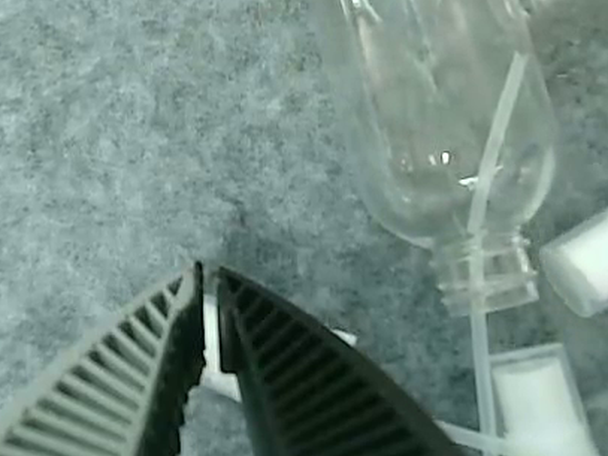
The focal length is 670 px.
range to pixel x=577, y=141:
0.151 metres
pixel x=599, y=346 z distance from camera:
0.143 metres
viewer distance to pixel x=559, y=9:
0.157 metres
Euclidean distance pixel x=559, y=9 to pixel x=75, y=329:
0.132 metres
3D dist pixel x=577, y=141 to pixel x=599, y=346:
0.044 metres
